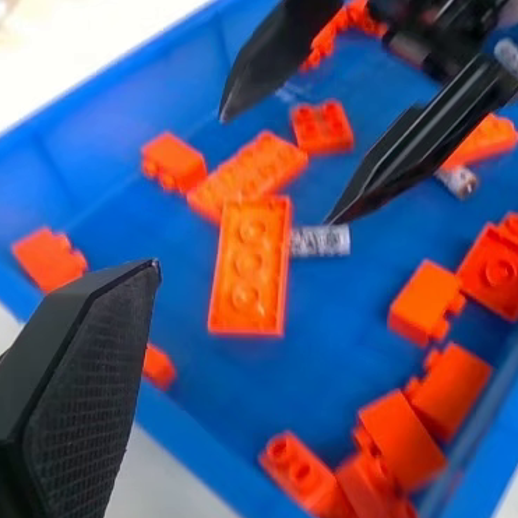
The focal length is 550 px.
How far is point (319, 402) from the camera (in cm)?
20.8
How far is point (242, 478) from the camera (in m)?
0.142
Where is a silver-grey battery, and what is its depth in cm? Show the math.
Pixel: (327, 239)
Opposite edges: (290, 242), (349, 240)
Size in the image = sqrt((349 - 290)^2 + (242 - 240)^2) = 59 px
Actual size: about 2.6 cm
Distance from the camera = focal length * actual size / size in the image = 550 * 2.6 / 59 = 24.2 cm
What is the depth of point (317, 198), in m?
0.275
